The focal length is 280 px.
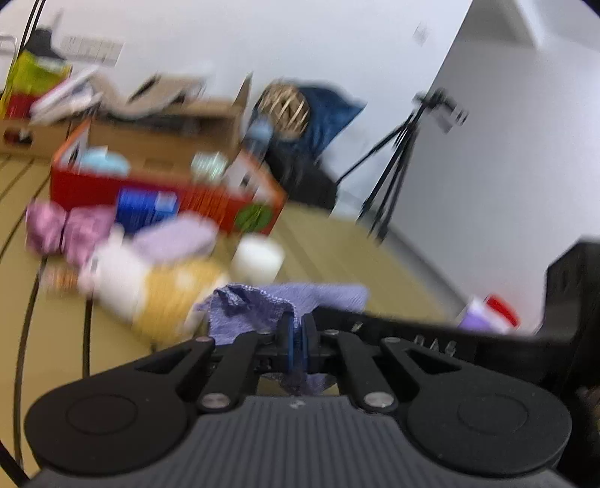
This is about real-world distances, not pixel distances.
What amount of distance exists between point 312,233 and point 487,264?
6.264 ft

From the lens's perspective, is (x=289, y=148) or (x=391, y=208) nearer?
(x=289, y=148)

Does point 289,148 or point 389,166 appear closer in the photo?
point 289,148

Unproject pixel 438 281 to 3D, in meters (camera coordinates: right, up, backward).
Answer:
(1.155, -0.257, -2.109)

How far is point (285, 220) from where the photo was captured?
52.9 cm

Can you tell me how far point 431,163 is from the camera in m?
2.182

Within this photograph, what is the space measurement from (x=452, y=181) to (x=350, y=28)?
63.57 inches

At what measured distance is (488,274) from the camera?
70.27 inches

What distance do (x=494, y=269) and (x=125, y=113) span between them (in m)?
2.291

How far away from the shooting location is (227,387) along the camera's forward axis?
0.065m

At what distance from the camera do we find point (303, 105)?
2.875 feet

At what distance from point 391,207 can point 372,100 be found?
554 millimetres

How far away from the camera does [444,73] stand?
6.711 ft

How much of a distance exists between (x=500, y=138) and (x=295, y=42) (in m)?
1.851

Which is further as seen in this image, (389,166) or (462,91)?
(462,91)

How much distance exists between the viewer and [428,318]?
0.457 meters

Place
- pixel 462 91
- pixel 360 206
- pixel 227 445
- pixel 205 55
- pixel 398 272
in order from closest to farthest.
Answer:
pixel 227 445
pixel 398 272
pixel 205 55
pixel 360 206
pixel 462 91

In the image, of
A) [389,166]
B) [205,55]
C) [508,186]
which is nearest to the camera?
[205,55]

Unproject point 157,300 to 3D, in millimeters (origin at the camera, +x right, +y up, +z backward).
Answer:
(-106, -37, -190)

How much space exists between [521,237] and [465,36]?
81.88 inches

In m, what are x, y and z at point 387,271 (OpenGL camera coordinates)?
(0.181, -0.043, -0.549)

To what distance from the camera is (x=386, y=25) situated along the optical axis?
91.6 cm

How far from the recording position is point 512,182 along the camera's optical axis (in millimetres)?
1646
